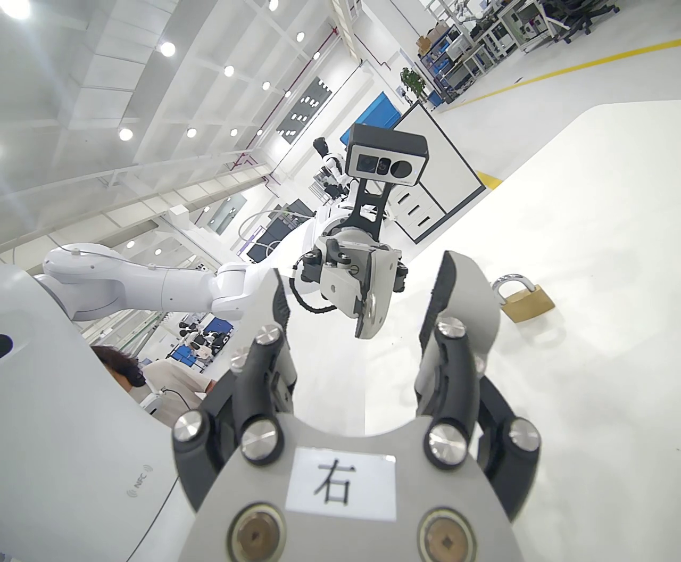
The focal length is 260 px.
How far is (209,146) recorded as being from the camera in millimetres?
4888

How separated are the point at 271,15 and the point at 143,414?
5.319 meters

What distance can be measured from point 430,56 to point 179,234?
18.234 feet

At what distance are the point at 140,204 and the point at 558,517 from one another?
5440mm

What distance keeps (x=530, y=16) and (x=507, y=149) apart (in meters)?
2.704

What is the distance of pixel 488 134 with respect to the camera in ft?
9.070

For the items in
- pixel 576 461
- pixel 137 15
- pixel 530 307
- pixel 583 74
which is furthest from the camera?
pixel 137 15

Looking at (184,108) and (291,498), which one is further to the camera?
(184,108)

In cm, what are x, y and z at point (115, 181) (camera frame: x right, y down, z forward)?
(-346.3, -130.8, 356.2)

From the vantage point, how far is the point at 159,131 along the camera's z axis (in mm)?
3637

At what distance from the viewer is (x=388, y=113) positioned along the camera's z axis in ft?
6.662

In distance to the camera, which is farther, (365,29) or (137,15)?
(365,29)

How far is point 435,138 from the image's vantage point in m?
1.816

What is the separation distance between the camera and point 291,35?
441.8cm

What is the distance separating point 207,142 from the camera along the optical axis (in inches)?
187.31

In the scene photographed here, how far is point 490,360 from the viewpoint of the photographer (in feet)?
0.893

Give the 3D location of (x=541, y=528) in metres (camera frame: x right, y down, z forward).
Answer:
(0.130, 0.175, 0.153)

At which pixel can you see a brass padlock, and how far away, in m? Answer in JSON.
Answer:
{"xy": [523, 298], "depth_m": 0.260}
